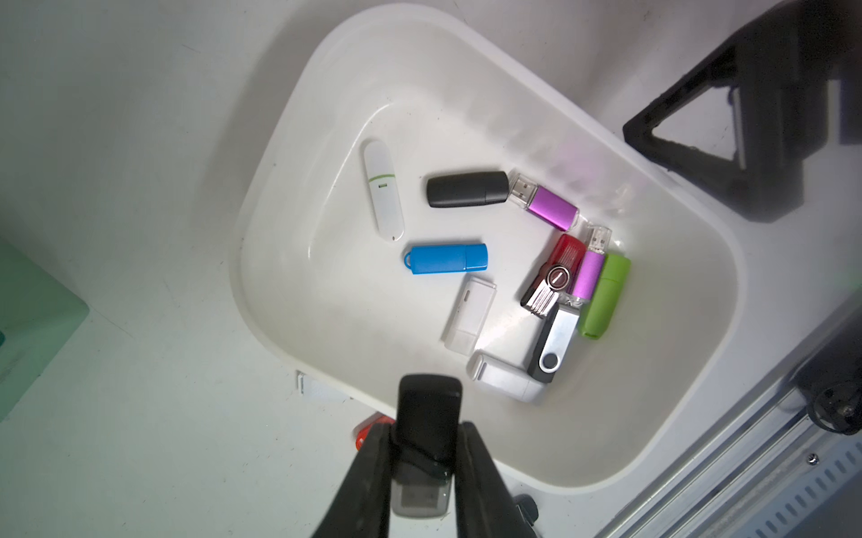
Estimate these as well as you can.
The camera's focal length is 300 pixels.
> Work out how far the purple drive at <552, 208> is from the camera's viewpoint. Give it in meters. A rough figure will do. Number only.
0.20
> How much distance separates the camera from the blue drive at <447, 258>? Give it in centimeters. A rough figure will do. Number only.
20
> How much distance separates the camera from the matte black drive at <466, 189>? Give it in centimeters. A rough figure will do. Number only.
19
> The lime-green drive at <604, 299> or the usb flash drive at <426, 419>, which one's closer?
usb flash drive
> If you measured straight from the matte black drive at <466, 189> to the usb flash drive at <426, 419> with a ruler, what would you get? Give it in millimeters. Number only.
139
